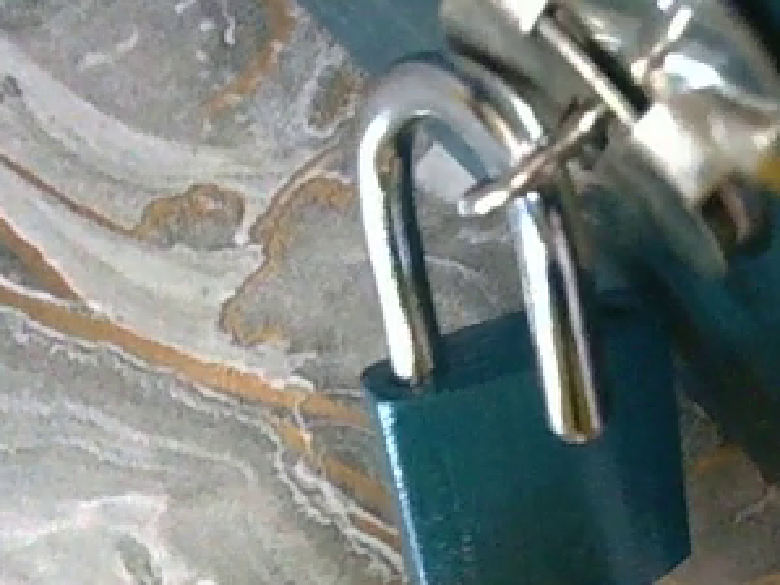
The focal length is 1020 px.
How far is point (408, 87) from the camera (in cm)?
6.2
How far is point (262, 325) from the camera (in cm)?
9.9
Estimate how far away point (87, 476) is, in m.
0.096
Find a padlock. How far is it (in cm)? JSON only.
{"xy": [530, 421], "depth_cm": 7.6}
